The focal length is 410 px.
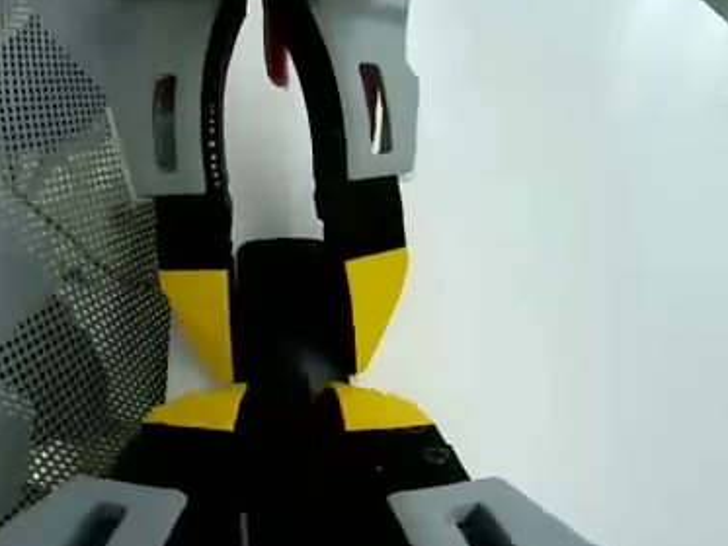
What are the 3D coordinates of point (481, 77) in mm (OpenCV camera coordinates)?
(92, -139, 271)

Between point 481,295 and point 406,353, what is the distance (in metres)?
0.044

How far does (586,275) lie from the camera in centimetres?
19.1

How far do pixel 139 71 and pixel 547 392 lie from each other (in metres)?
0.193

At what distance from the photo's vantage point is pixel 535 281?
0.616 ft

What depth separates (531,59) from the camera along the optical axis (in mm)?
293

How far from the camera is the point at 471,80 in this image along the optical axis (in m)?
0.266

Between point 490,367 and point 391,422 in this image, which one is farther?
point 490,367

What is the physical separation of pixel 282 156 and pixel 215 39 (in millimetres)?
115

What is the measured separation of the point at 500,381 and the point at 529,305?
40 millimetres

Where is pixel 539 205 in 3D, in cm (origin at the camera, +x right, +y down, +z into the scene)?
(9.9, -3.3, 21.2)

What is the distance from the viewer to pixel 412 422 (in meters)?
0.093

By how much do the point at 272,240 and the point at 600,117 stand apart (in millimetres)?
262

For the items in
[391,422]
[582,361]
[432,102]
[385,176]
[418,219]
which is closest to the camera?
[391,422]

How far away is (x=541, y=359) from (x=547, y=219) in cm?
7.9

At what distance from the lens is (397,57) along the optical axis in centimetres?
11.0

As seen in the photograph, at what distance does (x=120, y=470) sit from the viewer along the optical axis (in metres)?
0.063

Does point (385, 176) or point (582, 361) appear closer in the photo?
point (385, 176)

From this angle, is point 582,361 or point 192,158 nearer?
point 192,158

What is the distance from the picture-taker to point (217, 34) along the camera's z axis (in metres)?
0.097

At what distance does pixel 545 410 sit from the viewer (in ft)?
0.515

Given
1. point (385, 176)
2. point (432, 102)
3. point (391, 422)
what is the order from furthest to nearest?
point (432, 102), point (385, 176), point (391, 422)

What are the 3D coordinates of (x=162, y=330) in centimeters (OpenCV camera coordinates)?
(-8.6, 2.8, 16.3)
